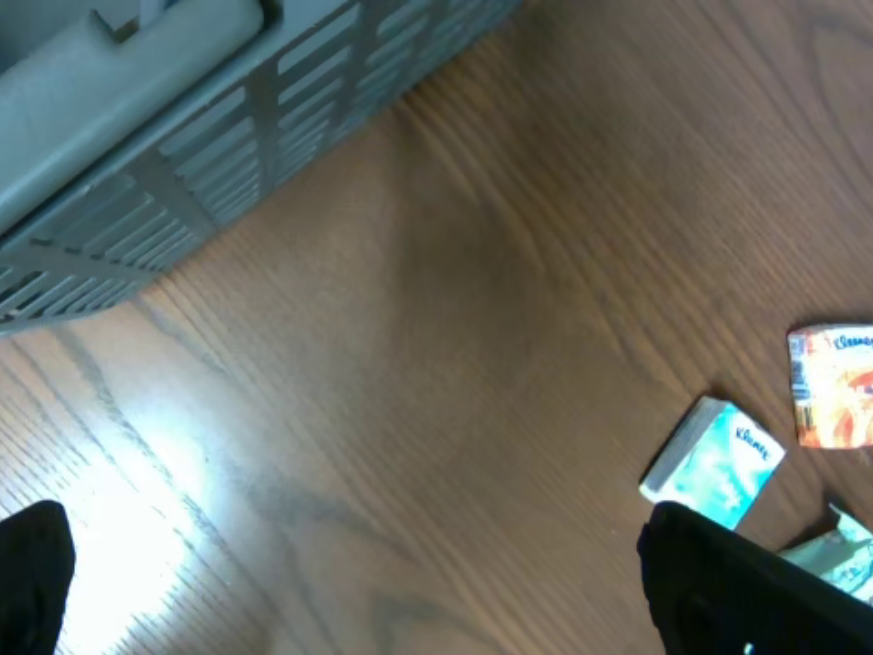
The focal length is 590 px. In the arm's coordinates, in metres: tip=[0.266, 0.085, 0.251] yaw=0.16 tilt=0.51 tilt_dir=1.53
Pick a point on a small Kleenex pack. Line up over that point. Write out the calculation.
Small Kleenex pack: pixel (721, 455)
Where the gripper would land: (301, 403)
Error right in the picture: about 0.247 m
Error up in the picture: about -0.028 m
Picture right, in the arm's axes = (cos(yaw), sin(yaw)) = (cos(0.16), sin(0.16)) = (0.987, 0.159)
Picture up, in the arm's axes = (-sin(yaw), cos(yaw)) = (-0.159, 0.987)
Move = error right * picture right + error up * picture up = 0.247 * (0.987, 0.159) + (-0.028) * (-0.159, 0.987) = (0.248, 0.012) m
Target = tip + move = (0.266, 0.085) + (0.248, 0.012) = (0.514, 0.097) m
Length of the move = sqrt(0.248^2 + 0.012^2) = 0.248 m
Already lined up (within 0.02 m)? 0.248 >= 0.02, so no
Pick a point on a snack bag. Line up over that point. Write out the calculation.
Snack bag: pixel (842, 353)
Where the gripper would land: (301, 403)
Error right in the picture: about 0.324 m
Error up in the picture: about 0.033 m
Picture right, in the arm's axes = (cos(yaw), sin(yaw)) = (cos(0.16), sin(0.16)) = (0.987, 0.159)
Picture up, in the arm's axes = (-sin(yaw), cos(yaw)) = (-0.159, 0.987)
Move = error right * picture right + error up * picture up = 0.324 * (0.987, 0.159) + 0.033 * (-0.159, 0.987) = (0.315, 0.084) m
Target = tip + move = (0.266, 0.085) + (0.315, 0.084) = (0.581, 0.169) m
Length of the move = sqrt(0.315^2 + 0.084^2) = 0.326 m
Already lined up (within 0.02 m)? 0.326 >= 0.02, so no
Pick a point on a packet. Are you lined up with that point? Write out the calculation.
Packet: pixel (842, 555)
Where the gripper would land: (301, 403)
Error right in the picture: about 0.329 m
Error up in the picture: about -0.090 m
Picture right, in the arm's axes = (cos(yaw), sin(yaw)) = (cos(0.16), sin(0.16)) = (0.987, 0.159)
Picture up, in the arm's axes = (-sin(yaw), cos(yaw)) = (-0.159, 0.987)
Move = error right * picture right + error up * picture up = 0.329 * (0.987, 0.159) + (-0.090) * (-0.159, 0.987) = (0.339, -0.037) m
Target = tip + move = (0.266, 0.085) + (0.339, -0.037) = (0.605, 0.048) m
Length of the move = sqrt(0.339^2 + (-0.037)^2) = 0.341 m
Lined up (within 0.02 m)? 0.341 >= 0.02, so no
